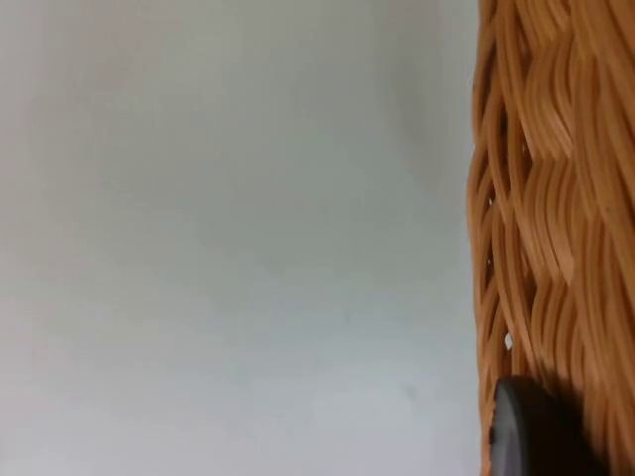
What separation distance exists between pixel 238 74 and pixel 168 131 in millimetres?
49

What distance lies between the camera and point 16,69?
0.994ft

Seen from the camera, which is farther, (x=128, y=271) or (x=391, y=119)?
(x=391, y=119)

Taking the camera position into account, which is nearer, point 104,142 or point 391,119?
point 104,142

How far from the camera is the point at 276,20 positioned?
1.109 feet

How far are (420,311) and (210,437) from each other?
0.440 ft

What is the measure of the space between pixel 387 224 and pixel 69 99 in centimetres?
17.9

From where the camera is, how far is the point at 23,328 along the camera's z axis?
0.297 m

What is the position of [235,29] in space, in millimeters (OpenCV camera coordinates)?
(-46, -119, 332)

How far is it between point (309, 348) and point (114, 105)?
163 millimetres

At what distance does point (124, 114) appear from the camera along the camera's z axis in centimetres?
31.4

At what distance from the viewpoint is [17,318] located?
296 mm

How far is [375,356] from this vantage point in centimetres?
34.3

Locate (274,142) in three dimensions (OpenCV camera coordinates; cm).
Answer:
(-2.6, -5.9, 33.3)

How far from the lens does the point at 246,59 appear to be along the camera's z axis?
0.332 metres

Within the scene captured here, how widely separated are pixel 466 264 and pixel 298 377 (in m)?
0.119

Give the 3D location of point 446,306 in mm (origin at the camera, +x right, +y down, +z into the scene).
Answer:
(73, 34, 355)

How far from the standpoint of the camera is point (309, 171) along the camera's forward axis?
1.107 feet

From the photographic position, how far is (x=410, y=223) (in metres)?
0.351

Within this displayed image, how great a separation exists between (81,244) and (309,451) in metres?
0.161

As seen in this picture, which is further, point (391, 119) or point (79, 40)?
point (391, 119)
